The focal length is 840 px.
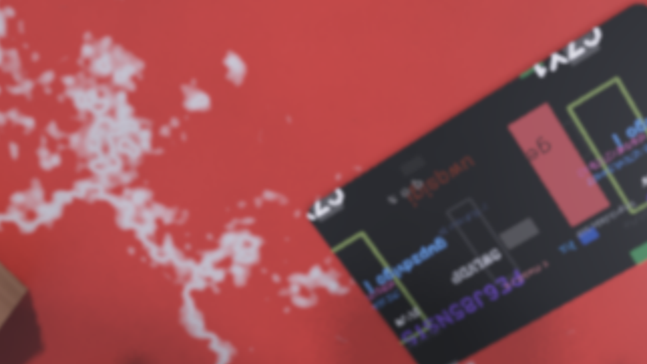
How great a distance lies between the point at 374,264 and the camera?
0.646 feet

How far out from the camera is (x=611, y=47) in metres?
0.177

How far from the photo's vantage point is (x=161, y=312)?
20.4 cm

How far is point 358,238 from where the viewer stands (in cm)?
19.5

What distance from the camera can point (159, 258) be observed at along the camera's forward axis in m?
0.199

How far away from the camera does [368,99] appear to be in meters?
0.183

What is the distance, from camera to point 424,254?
0.196m

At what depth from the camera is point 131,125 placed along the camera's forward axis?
0.613 ft

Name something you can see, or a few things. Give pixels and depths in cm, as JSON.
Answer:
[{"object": "card", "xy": [535, 194], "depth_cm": 18.9}]
